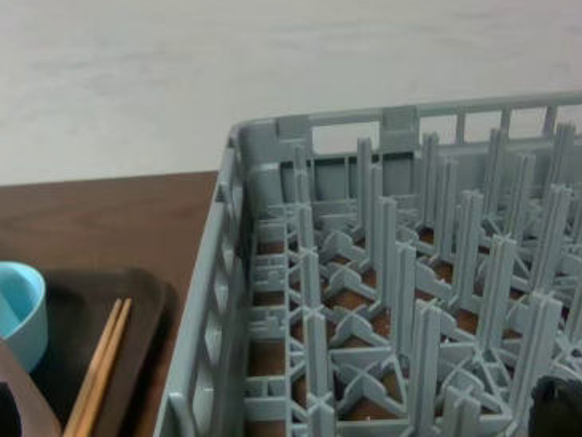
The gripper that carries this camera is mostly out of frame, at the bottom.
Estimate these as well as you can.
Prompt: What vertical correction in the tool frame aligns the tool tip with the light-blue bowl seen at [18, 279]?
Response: down 11.3 centimeters

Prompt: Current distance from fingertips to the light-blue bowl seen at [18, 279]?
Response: 33.2 centimeters

